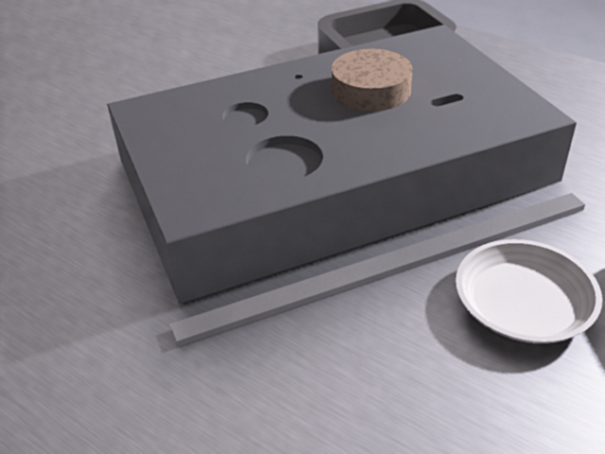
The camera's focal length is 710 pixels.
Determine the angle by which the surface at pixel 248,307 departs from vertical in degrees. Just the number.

90

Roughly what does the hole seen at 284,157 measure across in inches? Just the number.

1.3

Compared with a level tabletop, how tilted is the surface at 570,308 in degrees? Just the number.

0

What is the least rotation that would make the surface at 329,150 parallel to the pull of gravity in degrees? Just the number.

90

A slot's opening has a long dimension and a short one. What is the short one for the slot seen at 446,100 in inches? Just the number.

0.3

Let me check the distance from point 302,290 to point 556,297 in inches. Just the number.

4.1

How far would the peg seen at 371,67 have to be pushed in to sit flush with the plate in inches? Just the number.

0.5

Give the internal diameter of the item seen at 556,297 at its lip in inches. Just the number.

2.1

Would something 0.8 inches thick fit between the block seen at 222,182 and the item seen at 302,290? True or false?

false

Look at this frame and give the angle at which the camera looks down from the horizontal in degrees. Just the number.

41

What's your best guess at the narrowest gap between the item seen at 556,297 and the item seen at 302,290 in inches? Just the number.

0.4

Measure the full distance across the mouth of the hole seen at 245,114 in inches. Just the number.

0.9

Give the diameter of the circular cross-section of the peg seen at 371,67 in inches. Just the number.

1.6

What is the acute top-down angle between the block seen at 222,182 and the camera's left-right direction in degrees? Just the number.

23

